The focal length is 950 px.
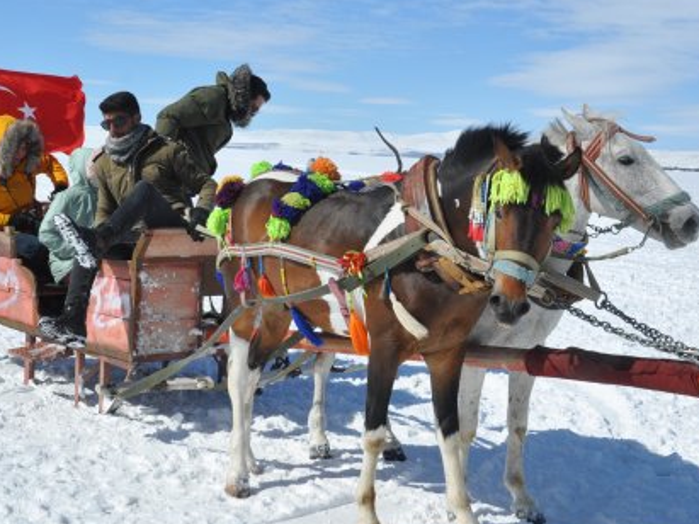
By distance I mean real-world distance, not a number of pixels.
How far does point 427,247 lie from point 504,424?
3.19m

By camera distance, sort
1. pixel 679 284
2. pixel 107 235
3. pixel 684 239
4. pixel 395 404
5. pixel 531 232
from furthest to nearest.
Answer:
pixel 679 284 > pixel 395 404 > pixel 107 235 > pixel 684 239 > pixel 531 232

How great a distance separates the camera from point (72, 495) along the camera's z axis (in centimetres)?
557

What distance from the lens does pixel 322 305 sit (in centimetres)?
559

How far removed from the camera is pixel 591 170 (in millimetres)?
5436

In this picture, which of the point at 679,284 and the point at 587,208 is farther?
the point at 679,284

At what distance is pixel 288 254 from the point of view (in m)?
5.55

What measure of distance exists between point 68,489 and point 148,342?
4.60 feet

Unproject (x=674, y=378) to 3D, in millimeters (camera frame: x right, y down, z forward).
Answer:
(1524, 545, 4537)

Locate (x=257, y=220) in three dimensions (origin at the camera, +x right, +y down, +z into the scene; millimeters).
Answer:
(-589, -267, 6090)

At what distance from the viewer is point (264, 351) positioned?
629 centimetres

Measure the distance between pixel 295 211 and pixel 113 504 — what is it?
6.51ft

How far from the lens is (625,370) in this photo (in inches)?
186

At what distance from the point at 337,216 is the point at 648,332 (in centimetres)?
180

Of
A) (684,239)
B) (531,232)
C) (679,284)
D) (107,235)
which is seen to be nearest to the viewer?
(531,232)

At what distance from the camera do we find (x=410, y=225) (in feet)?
16.1

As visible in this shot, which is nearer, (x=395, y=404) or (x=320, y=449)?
(x=320, y=449)

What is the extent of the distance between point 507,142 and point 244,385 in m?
2.56

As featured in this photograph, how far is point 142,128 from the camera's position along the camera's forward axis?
23.6 ft

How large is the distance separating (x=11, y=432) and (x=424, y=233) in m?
3.51

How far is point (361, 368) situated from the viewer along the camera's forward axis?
9.35 m

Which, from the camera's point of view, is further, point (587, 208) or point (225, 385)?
point (225, 385)

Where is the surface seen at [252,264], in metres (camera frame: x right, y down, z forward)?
(-0.62, 0.02, 6.07)
